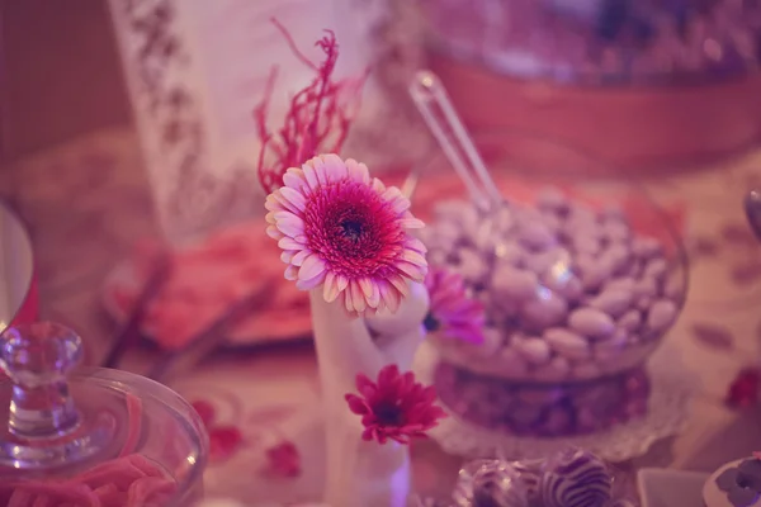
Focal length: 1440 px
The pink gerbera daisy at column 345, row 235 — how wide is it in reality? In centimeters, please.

9.0 cm

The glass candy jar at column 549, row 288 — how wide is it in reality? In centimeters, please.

19.9 cm

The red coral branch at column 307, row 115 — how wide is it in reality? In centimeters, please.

5.3 cm

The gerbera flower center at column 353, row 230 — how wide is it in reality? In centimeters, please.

5.7 cm

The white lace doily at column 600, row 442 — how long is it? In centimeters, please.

16.8 cm

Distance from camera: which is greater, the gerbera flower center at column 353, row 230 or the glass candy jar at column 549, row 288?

The glass candy jar

